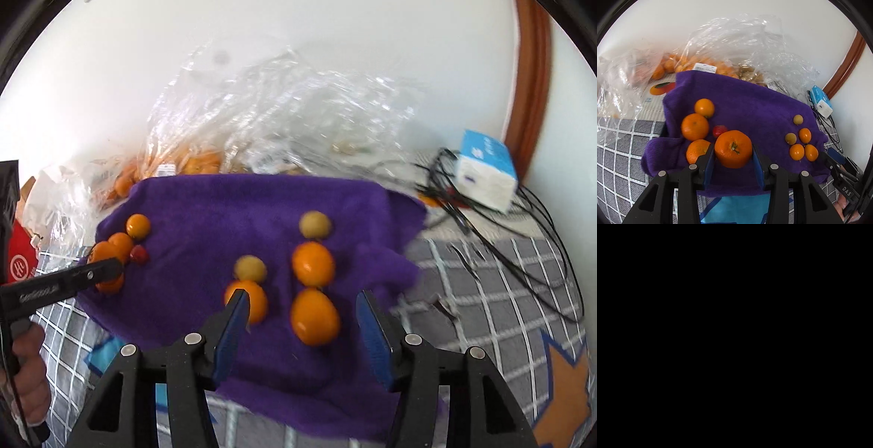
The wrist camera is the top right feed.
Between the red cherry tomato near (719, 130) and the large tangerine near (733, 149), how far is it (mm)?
62 mm
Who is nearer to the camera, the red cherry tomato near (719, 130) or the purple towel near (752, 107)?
The red cherry tomato
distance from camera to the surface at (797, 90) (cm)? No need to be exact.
32 cm
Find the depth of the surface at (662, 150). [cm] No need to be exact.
10 cm
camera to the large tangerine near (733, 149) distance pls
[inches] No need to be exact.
4 in
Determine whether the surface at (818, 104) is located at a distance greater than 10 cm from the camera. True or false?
True
